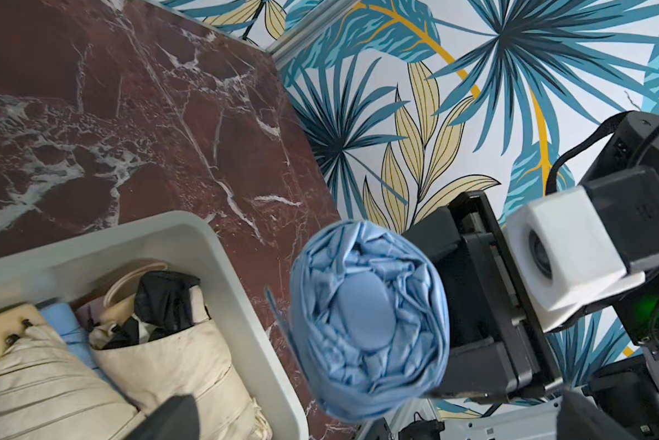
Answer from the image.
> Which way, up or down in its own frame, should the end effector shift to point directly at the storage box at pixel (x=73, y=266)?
To aim directly at the storage box at pixel (x=73, y=266), the end effector must shift, in its own frame, down.
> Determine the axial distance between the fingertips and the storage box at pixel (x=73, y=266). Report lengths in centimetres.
The gripper's remaining advance to be level with the storage box at pixel (x=73, y=266) is 12.6 cm.
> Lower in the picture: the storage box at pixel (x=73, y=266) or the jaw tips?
In the picture, the jaw tips appear lower than the storage box at pixel (x=73, y=266).
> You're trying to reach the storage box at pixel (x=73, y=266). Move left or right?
Compared with the jaws, the storage box at pixel (x=73, y=266) is off to the left.
